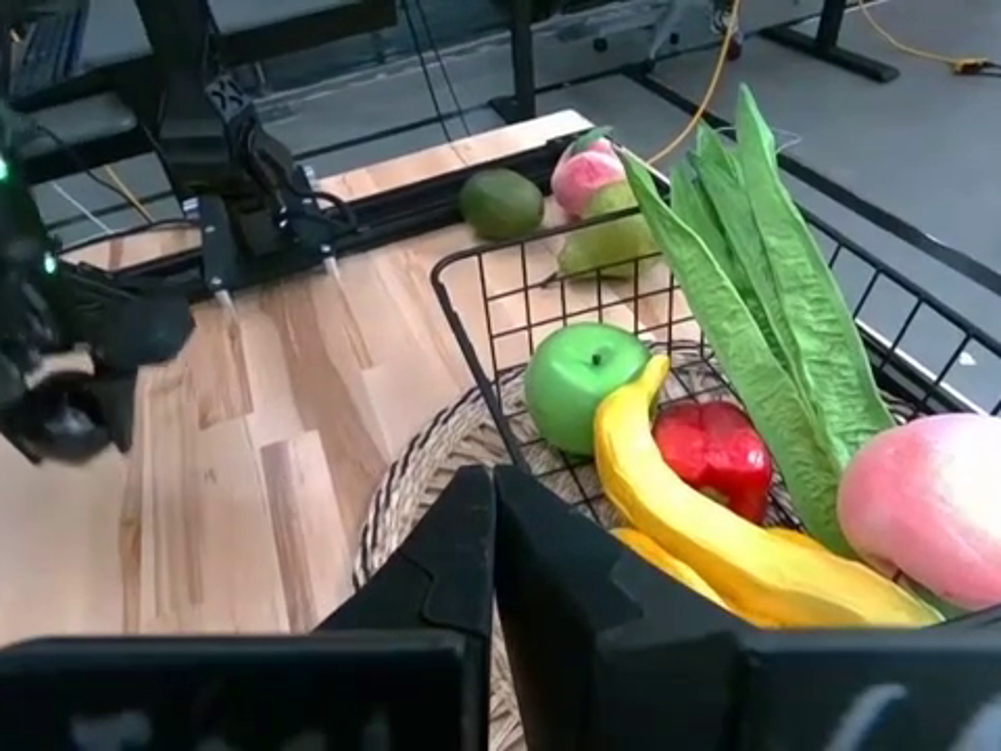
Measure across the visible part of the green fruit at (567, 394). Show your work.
Physical size ≈ 7.8 cm
Edges: (542, 437), (609, 327)
Apparent size = √((609 − 542)² + (437 − 327)²) = 129 px
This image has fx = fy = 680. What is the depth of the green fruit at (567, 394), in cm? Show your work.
Distance = focal length × physical size / apparent size = 680 × 7.8 / 129 = 41.1 cm
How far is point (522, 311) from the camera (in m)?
0.564
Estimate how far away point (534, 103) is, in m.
2.782
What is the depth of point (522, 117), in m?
2.772
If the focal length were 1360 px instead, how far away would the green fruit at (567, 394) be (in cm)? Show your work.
Distance = focal length × physical size / apparent size = 1360 × 7.8 / 129 = 82.2 cm
